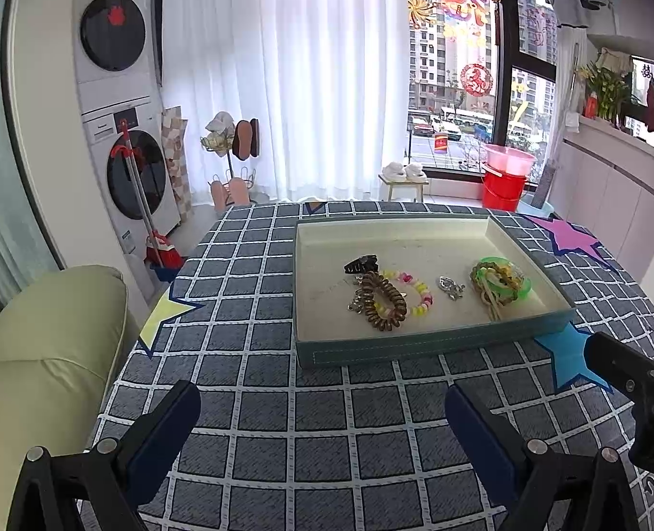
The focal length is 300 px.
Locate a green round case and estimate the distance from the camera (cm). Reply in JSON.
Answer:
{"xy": [525, 289], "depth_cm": 28.6}

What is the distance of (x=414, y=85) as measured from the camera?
164.0 cm

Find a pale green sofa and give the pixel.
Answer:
(41, 344)

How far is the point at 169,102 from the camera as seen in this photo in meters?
1.63

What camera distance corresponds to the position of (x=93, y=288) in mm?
445

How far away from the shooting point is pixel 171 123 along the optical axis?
1.46 metres

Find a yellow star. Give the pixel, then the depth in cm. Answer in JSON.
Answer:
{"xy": [161, 313], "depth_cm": 29.5}

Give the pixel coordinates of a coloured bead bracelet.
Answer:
(418, 296)

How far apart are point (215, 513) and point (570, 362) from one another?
337mm

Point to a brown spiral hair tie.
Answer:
(384, 301)

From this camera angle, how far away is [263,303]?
30.4 cm

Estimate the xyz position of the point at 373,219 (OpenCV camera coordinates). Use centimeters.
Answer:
(6.2, -6.2, 39.3)

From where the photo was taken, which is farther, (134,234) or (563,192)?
(563,192)

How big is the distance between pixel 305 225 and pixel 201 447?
0.951 ft

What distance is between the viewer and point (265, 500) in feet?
0.47

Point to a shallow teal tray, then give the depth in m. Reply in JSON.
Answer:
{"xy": [420, 347], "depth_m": 0.228}

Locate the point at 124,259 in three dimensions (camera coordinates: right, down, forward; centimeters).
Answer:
(-75.1, -4.3, 92.1)

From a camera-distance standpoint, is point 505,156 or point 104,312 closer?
point 104,312

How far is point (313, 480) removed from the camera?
0.509ft

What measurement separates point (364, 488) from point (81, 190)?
3.400 ft

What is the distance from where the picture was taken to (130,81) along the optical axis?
1.09 metres

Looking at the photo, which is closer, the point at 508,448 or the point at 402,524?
the point at 508,448

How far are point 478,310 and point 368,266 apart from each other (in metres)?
0.13
